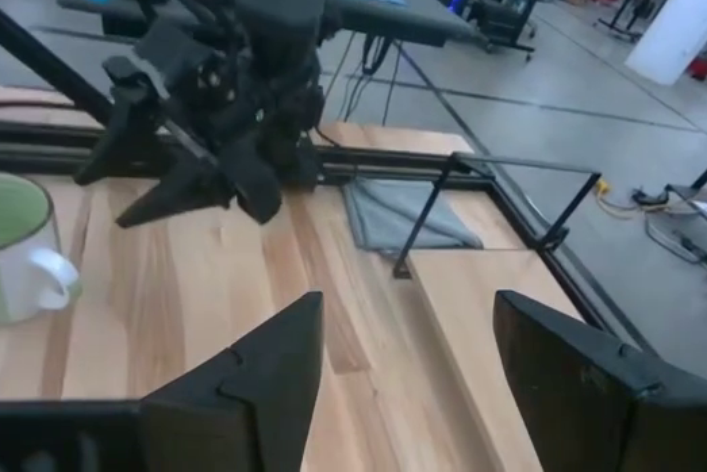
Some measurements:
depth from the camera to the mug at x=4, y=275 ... 31.1 cm
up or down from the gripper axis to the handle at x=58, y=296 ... Down
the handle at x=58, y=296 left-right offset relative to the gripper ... Left 25.6 cm
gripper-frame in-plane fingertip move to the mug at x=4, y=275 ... Left 27.1 cm; down 8.3 cm
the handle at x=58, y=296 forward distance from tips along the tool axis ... 20.7 cm
